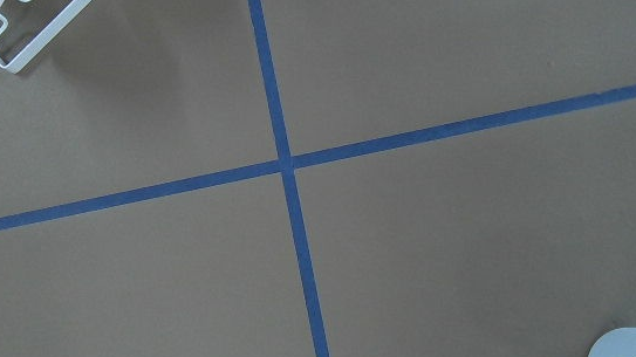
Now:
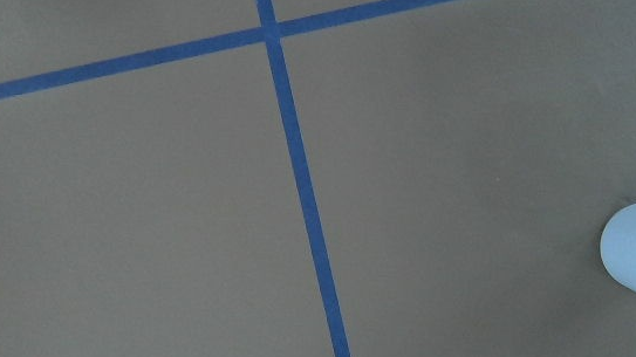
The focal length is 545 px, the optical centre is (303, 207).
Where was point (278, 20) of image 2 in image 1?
[292, 154]
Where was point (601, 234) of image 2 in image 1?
[588, 353]
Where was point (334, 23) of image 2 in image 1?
[340, 158]
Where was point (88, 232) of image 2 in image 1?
[129, 328]
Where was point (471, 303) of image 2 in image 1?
out of view
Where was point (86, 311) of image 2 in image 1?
out of view
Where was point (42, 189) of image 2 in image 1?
[96, 290]
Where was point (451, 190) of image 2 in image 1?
[443, 305]
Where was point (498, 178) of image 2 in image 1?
[487, 296]
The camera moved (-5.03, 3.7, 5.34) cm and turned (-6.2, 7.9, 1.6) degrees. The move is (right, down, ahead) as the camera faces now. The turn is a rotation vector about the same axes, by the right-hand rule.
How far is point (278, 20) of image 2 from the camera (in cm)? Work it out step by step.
Match in image 1: (292, 154)
Lens distortion: small
Corrected for the turn = (292, 154) rotated by (6.2, -7.9, -1.6) degrees = (213, 94)
Disparity in y = 94 - 20 = 74 px
Pixels from centre = 94 - 207 = -113 px
Depth = (focal length * move down - pixels from centre * move ahead) / disparity = (545 * 3.7 - (-113) * 5.34) / 74 = (2016.5 - (-603.42)) / 74 = 2619.92 / 74 = 35.4 cm
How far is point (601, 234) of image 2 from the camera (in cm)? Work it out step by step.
Match in image 1: (588, 353)
Lens distortion: small
Corrected for the turn = (588, 353) rotated by (6.2, -7.9, -1.6) degrees = (496, 278)
Disparity in x = 496 - 601 = -105 px
Pixels from centre = 496 - 303 = 193 px
Depth = (focal length * move right - pixels from centre * move ahead) / disparity = (545 * (-5.03) - 193 * 5.34) / (-105) = (-2741.35 - 1030.62) / (-105) = -3771.97 / (-105) = 35.9 cm
